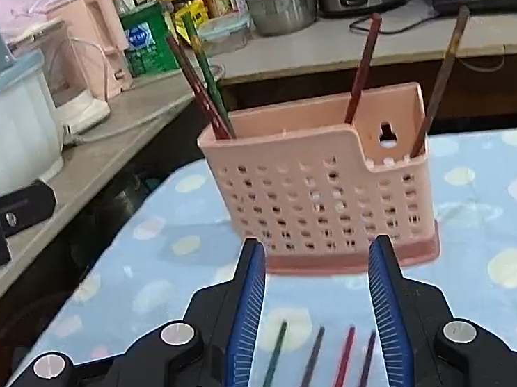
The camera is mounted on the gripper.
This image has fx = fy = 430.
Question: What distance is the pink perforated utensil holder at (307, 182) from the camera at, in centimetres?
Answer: 34.4

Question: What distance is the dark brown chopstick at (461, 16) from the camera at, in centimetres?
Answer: 32.1

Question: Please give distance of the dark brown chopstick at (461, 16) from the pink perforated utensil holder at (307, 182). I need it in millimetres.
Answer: 183

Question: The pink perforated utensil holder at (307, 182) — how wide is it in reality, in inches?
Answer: 7.0

